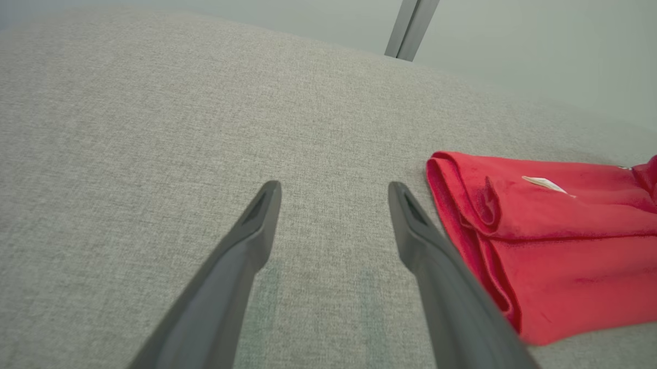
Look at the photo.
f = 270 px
<question>Depth to point (x=550, y=168), please. Report lengths in inches. A rough figure will do.</question>
<answer>approx. 9 in</answer>
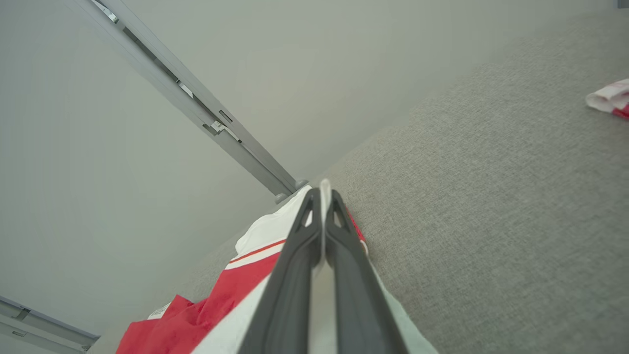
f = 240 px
<question>Depth to point (x=245, y=246), please. Report lengths in inches. A rough figure will do.</question>
<answer>approx. 11 in</answer>
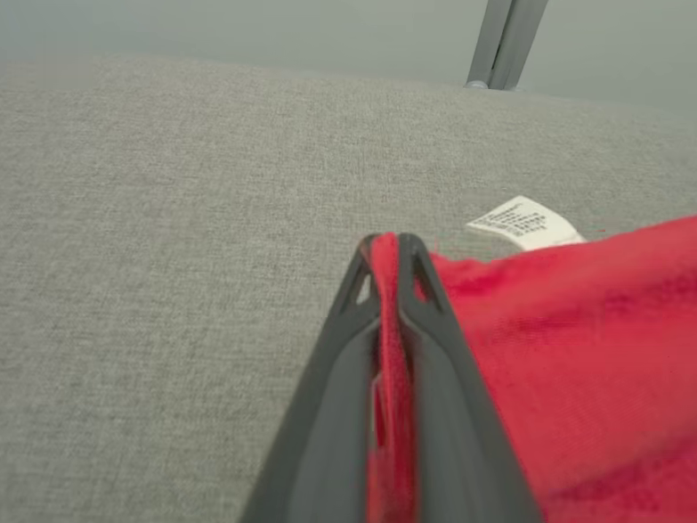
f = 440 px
<question>Depth to point (x=53, y=463), please. Report lengths in inches. A rough figure will do.</question>
<answer>approx. 5 in</answer>
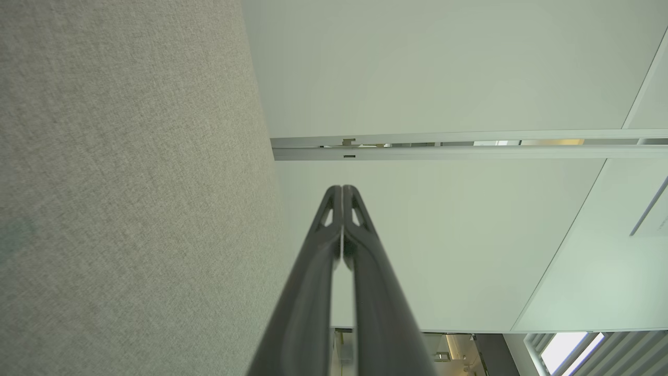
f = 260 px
<question>Depth to point (x=392, y=195), please. Report lengths in inches. A rough figure will do.</question>
<answer>approx. 33 in</answer>
